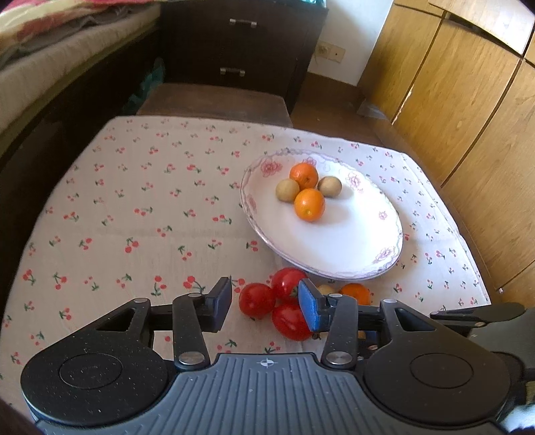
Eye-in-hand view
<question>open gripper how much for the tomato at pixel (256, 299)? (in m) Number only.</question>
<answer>0.028</answer>
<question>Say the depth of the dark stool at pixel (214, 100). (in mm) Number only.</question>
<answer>423</answer>
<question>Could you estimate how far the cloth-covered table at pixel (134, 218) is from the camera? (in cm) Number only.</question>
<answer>22.2</answer>
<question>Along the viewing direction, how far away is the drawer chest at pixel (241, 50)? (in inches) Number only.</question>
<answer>28.7</answer>
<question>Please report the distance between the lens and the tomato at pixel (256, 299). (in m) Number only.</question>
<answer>0.182</answer>
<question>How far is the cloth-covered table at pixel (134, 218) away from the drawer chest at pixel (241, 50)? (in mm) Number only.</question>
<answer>801</answer>
